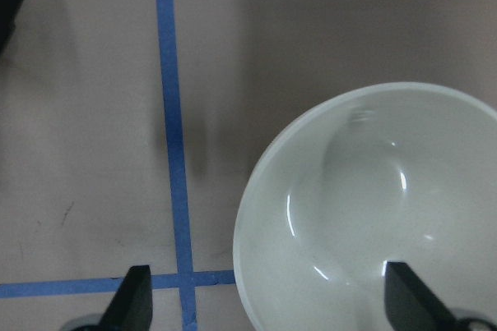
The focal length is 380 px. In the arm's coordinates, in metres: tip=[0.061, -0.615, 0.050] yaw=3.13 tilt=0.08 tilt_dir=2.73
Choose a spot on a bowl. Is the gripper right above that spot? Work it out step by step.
Bowl: pixel (380, 176)
Where the gripper would land: (248, 213)
Gap right in the image ≈ 0.080 m
Gap up in the image ≈ 0.021 m
Image right, in the arm's axes = (cos(yaw), sin(yaw)) = (cos(3.13), sin(3.13)) = (-1.000, 0.012)
Image up, in the arm's axes = (-sin(yaw), cos(yaw)) = (-0.012, -1.000)
Move = gap right × image right + gap up × image up = 0.080 × (-1.000, 0.012) + 0.021 × (-0.012, -1.000) = (-0.080, -0.020) m
Goal = tip + move = (0.061, -0.615) + (-0.080, -0.020) = (-0.019, -0.635) m
Length of the move = √((-0.080)² + (-0.020)²) = 0.082 m
Lined up (within 0.02 m)? 0.082 ≥ 0.02, so no
